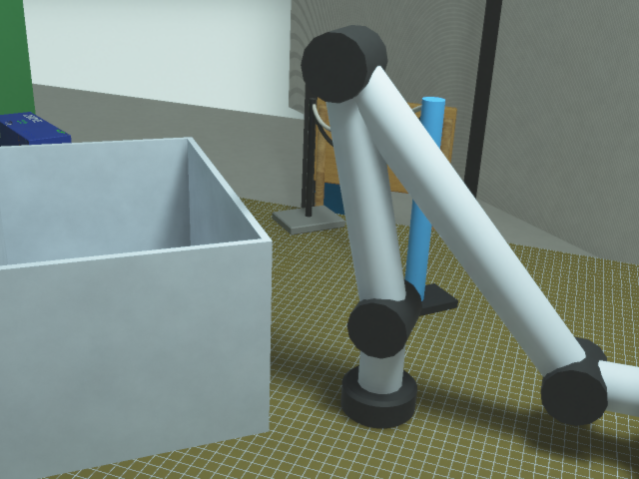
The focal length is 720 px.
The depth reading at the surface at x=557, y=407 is 72.2 cm.
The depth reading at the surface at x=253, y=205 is 140.0 cm.
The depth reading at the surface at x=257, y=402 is 75.0 cm.
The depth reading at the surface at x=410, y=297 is 76.4 cm.
